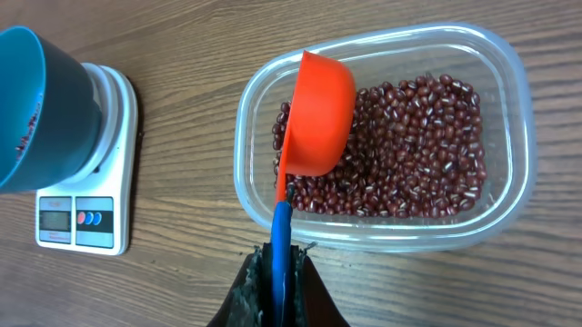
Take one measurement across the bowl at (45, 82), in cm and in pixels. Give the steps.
Actual span ≈ 13.6 cm
Opposite edges: (50, 44), (50, 185)
Span in pixels = 185 - 44 = 141 px
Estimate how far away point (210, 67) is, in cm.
31.6
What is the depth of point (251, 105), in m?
0.196
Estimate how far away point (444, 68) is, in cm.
17.1
